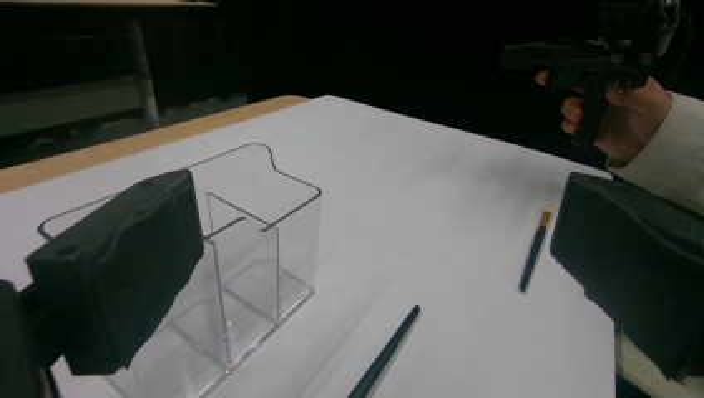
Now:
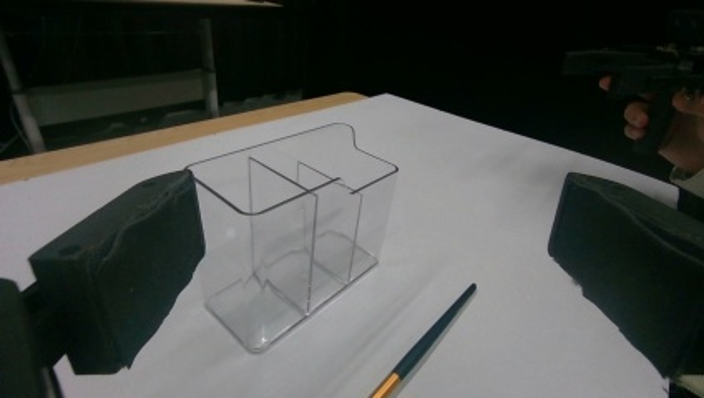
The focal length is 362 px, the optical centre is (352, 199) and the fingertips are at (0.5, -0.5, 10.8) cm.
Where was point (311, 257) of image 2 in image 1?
[221, 305]
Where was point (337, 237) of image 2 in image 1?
[264, 269]
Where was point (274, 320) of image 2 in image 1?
[195, 378]
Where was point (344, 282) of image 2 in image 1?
[274, 321]
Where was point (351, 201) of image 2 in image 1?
[264, 238]
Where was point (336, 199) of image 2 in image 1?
[243, 240]
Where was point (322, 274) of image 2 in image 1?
[250, 314]
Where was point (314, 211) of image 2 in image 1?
[214, 259]
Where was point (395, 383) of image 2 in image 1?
out of view
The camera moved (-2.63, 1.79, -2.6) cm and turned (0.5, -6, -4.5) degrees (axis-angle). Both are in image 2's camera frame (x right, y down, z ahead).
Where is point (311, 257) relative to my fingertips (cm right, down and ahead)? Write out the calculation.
Same point in image 1: (221, 305)
Lens distortion: small
Corrected for the turn = (221, 305) rotated by (-0.5, 6, 4.5) degrees = (254, 296)
Shift in x = 254 - 311 = -57 px
Pixels from centre = 254 - 352 = -98 px
Depth = (focal length * move right - pixels from centre * move ahead) / shift = (362 * (-2.63) - (-98) * (-2.6)) / (-57) = (-952.06 - 254.8) / (-57) = -1206.86 / (-57) = 21.2 cm
Right of the camera = (x - centre x) * depth / focal length = (311 - 352) * 21.2 / 362 = -2.4 cm
Down from the camera = (y - centre y) * depth / focal length = (257 - 199) * 21.2 / 362 = 3.4 cm
Offset = (right, down, depth) - fingertips = (-2.4, 3.4, 21.2) - (0.5, -0.5, 10.8) = (-2.9, 3.9, 10.4) cm
Between the fingers? no
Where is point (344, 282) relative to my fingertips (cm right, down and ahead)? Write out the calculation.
Same point in image 1: (274, 321)
Lens distortion: small
Corrected for the turn = (274, 321) rotated by (-0.5, 6, 4.5) degrees = (303, 317)
Shift in x = 303 - 344 = -41 px
Pixels from centre = 303 - 352 = -49 px
Depth = (focal length * move right - pixels from centre * move ahead) / shift = (362 * (-2.63) - (-49) * (-2.6)) / (-41) = (-952.06 - 127.4) / (-41) = -1079.46 / (-41) = 26.3 cm
Right of the camera = (x - centre x) * depth / focal length = (344 - 352) * 26.3 / 362 = -0.6 cm
Down from the camera = (y - centre y) * depth / focal length = (282 - 199) * 26.3 / 362 = 6.0 cm
Offset = (right, down, depth) - fingertips = (-0.6, 6.0, 26.3) - (0.5, -0.5, 10.8) = (-1.1, 6.5, 15.5) cm
Between the fingers? no
